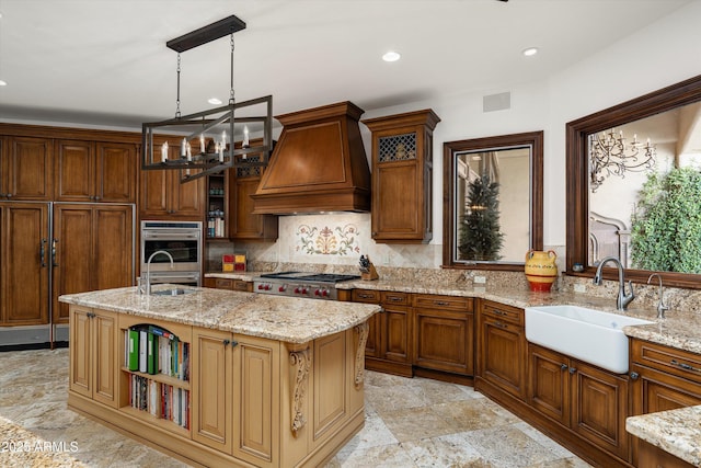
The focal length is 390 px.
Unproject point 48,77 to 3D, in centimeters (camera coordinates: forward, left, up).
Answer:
(367, 284, 147)

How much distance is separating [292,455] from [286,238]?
11.3ft

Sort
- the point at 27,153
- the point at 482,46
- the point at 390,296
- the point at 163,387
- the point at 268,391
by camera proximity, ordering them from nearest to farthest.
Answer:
the point at 268,391 < the point at 163,387 < the point at 482,46 < the point at 390,296 < the point at 27,153

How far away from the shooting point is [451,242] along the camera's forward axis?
4145mm

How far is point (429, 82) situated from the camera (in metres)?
3.77

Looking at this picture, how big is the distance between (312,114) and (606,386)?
357 cm

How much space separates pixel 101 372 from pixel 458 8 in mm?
3491

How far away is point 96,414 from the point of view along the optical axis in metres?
2.81

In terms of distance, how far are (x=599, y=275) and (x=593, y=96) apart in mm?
1527

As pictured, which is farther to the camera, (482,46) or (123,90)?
(123,90)

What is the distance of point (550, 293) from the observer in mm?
3318

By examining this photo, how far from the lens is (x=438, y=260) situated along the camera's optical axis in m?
4.18

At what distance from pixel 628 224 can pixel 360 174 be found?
2438 mm

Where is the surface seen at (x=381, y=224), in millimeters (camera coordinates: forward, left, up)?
(4148, -332, 105)

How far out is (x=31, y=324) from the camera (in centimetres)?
450

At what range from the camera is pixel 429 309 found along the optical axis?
3.62 m

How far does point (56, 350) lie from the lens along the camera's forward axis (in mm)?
4594

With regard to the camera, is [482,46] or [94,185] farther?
[94,185]

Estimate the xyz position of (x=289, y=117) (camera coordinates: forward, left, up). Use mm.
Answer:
(4465, 696, 1330)

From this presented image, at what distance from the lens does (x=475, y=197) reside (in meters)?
4.11

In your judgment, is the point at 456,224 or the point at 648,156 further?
the point at 456,224

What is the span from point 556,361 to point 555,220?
1.46 m

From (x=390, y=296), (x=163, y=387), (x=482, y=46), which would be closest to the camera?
(x=163, y=387)
